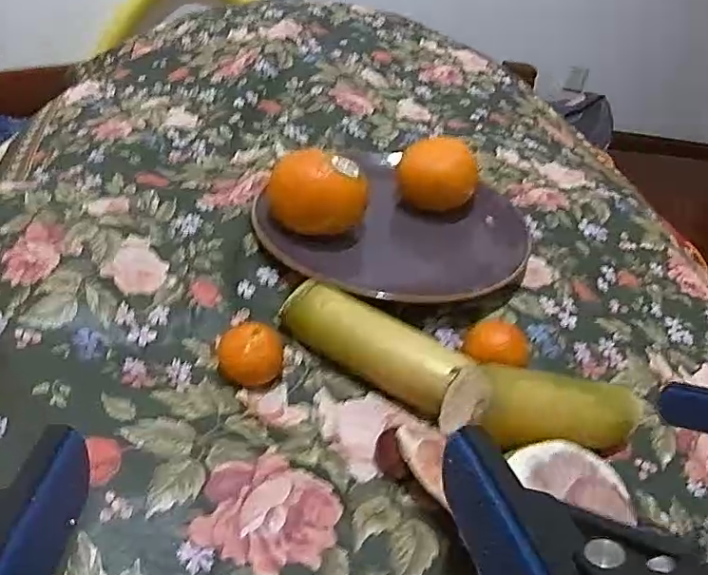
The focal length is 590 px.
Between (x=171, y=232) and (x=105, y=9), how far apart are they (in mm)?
1326

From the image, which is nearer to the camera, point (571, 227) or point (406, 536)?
point (406, 536)

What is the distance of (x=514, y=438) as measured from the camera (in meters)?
0.253

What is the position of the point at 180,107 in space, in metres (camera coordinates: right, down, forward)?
(-0.181, -0.192, 0.581)

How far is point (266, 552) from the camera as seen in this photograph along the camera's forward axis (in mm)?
215

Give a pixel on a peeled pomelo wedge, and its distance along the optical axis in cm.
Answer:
(568, 481), 23.3 cm

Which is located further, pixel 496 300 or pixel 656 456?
pixel 496 300

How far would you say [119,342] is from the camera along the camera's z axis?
296 millimetres

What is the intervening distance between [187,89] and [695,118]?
7.311ft

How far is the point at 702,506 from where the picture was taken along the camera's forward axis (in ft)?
0.872

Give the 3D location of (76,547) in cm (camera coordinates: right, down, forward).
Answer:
(-10.6, 10.4, 19.5)

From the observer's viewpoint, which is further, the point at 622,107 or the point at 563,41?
the point at 622,107

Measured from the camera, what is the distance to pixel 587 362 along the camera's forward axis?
1.130 ft

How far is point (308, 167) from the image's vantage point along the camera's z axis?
371 mm

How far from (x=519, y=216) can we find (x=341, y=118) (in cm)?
22.2

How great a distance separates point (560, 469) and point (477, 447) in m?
0.150

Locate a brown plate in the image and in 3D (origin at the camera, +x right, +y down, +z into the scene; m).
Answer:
(466,249), at (0.080, -0.027, 0.409)

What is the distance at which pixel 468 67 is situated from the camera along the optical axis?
73.6 cm

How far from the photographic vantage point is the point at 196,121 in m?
0.565
